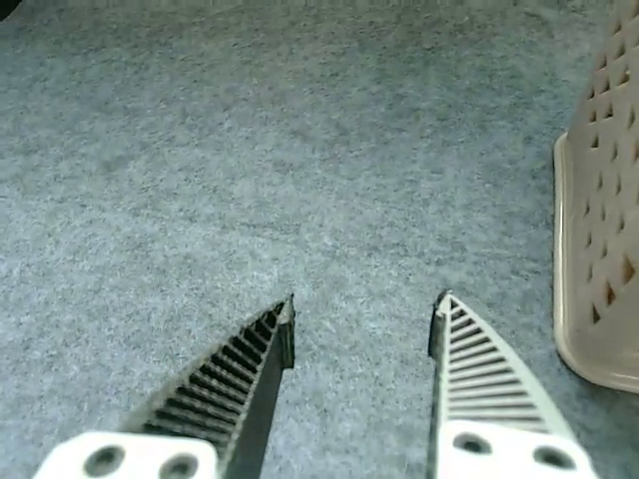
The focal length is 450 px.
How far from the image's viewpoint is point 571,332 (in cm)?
18.2

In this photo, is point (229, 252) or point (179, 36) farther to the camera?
point (179, 36)

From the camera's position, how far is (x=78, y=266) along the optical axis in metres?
0.250

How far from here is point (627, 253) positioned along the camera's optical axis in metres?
0.141

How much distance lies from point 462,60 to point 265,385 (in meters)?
0.276

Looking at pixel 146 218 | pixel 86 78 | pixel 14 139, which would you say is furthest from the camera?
pixel 86 78

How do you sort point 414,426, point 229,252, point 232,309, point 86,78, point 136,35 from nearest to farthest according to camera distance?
1. point 414,426
2. point 232,309
3. point 229,252
4. point 86,78
5. point 136,35

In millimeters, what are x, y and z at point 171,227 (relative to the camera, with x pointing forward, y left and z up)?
(257, 84, 7)

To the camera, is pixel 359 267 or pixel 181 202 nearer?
pixel 359 267

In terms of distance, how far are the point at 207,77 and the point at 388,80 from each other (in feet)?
0.443

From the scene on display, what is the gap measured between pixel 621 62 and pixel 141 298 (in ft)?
0.774

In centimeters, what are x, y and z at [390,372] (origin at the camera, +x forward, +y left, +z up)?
(19.1, -3.0, -5.7)

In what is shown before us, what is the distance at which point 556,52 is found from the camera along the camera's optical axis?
295 mm

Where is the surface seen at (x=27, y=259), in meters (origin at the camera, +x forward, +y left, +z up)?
(0.258, 0.166, -0.012)

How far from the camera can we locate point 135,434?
3.07 inches

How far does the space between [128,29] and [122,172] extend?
0.180 metres

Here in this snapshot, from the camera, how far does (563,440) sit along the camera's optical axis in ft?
0.249

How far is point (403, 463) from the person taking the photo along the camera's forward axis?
0.560 ft

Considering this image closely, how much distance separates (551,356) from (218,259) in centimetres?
16.2

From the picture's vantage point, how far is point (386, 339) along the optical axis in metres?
0.200

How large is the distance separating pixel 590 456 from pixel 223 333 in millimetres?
156

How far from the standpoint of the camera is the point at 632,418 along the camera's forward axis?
0.552ft

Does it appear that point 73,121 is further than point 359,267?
Yes
